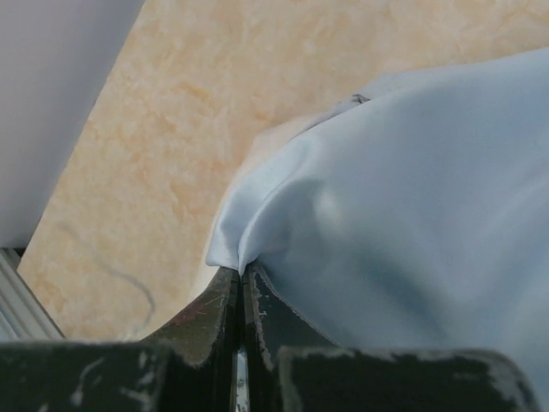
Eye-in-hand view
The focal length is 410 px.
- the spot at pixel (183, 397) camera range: 4 cm.
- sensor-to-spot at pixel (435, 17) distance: 36 cm.
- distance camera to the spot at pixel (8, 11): 46 cm.
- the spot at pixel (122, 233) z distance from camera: 50 cm.
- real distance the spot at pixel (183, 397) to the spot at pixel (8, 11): 57 cm.
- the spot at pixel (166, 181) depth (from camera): 48 cm.
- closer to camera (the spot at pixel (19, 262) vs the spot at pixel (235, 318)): The spot at pixel (235, 318).
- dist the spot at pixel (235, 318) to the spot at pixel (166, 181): 41 cm.
